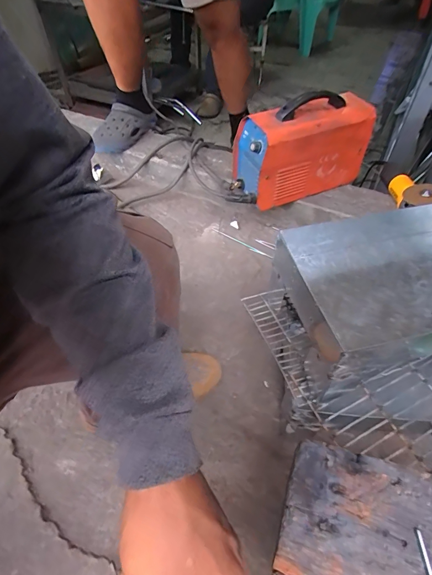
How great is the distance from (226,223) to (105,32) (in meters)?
0.581

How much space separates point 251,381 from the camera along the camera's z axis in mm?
725

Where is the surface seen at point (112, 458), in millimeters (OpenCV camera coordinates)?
(-194, 322, 641)

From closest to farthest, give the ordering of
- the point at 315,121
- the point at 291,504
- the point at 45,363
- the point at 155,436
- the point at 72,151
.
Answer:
the point at 155,436
the point at 72,151
the point at 291,504
the point at 45,363
the point at 315,121

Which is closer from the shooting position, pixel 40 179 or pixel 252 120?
pixel 40 179

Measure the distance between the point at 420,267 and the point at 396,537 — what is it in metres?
0.438

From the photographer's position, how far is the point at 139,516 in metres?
0.189

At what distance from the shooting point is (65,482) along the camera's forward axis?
62.0cm

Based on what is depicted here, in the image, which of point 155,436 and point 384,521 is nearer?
point 155,436

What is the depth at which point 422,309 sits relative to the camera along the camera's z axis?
50.4 centimetres

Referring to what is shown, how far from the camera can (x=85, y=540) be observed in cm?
56.7

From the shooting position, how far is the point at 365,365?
0.427 m

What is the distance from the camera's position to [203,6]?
3.313ft

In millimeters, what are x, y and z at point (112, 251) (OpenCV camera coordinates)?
(-74, -25, 243)

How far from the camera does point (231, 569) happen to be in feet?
0.640

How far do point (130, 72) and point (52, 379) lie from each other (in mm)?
1043

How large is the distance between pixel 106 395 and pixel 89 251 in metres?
0.099

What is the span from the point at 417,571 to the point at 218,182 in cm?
91.7

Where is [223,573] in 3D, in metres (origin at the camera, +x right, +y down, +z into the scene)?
(0.004, 0.159, 0.189)

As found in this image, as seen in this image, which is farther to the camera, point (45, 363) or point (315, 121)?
point (315, 121)

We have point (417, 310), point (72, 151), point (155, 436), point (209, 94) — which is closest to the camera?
point (155, 436)

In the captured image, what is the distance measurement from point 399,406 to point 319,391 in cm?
11.9

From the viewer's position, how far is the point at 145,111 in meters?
1.165
